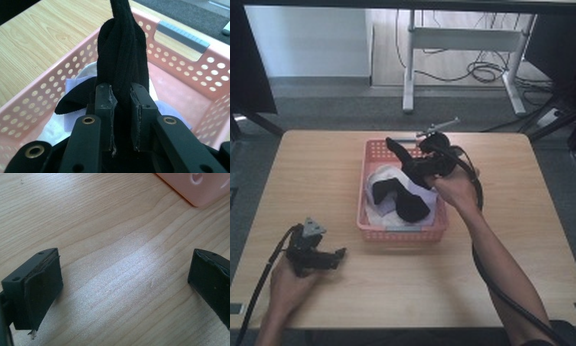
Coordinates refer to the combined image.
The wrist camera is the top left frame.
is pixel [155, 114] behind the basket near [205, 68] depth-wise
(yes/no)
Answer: No
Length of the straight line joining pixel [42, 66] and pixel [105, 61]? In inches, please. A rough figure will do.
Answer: 10in
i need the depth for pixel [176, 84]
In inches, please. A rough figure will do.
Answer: 11in
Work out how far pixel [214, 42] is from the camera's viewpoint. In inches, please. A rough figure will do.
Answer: 13in
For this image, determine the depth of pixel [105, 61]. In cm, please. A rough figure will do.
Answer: 10cm
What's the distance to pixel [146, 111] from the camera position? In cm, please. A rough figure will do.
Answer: 8cm
